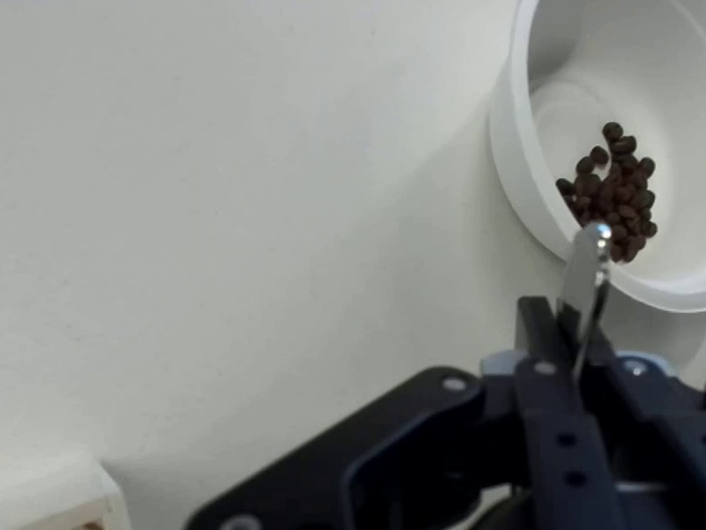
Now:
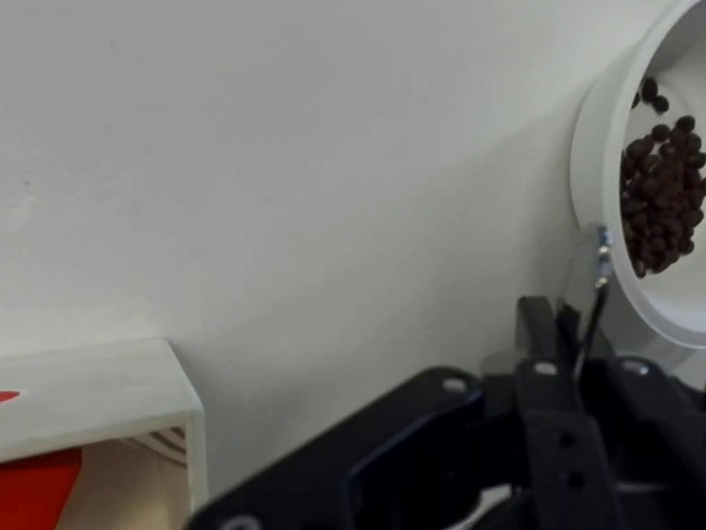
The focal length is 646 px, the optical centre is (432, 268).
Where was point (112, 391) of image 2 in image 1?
[16, 513]
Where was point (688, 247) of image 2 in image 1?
[651, 229]
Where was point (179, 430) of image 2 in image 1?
[96, 527]
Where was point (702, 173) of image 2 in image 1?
[636, 156]
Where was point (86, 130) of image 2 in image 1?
out of view
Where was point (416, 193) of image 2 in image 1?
[344, 238]
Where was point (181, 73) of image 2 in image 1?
[52, 168]
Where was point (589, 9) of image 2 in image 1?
[465, 28]
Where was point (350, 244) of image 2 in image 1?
[286, 307]
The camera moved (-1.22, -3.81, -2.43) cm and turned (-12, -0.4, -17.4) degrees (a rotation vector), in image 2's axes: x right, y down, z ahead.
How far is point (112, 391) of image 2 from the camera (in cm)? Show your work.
Same point in image 1: (16, 513)
Lens distortion: small
Without the rotation = (16, 513) rotated by (12, 0.4, 17.4) degrees = (4, 242)
Parallax in y = 242 - 391 = -149 px
Pixels from centre = 242 - 268 = -26 px
Depth = (focal length * move down - pixels from centre * move ahead) / parallax = (646 * (-3.81) - (-26) * (-2.43)) / (-149) = (-2461.26 - 63.18) / (-149) = -2524.44 / (-149) = 16.9 cm
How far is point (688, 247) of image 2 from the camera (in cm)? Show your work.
Same point in image 1: (651, 229)
Lens distortion: small
Without the rotation = (651, 229) rotated by (12, 0.4, 17.4) degrees = (684, 162)
Parallax in y = 162 - 247 = -85 px
Pixels from centre = 162 - 268 = -106 px
Depth = (focal length * move down - pixels from centre * move ahead) / parallax = (646 * (-3.81) - (-106) * (-2.43)) / (-85) = (-2461.26 - 257.58) / (-85) = -2718.84 / (-85) = 32.0 cm
